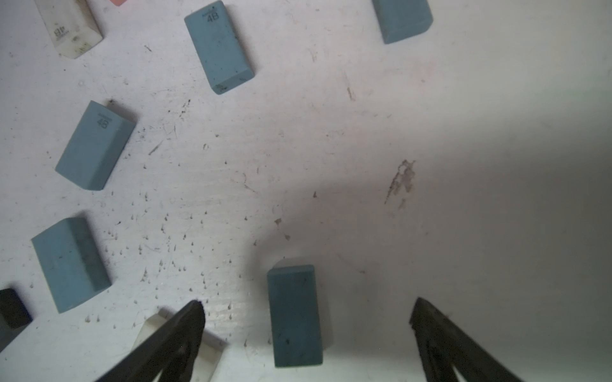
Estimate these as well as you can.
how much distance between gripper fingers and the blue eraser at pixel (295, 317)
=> 2 cm from the fingertips.
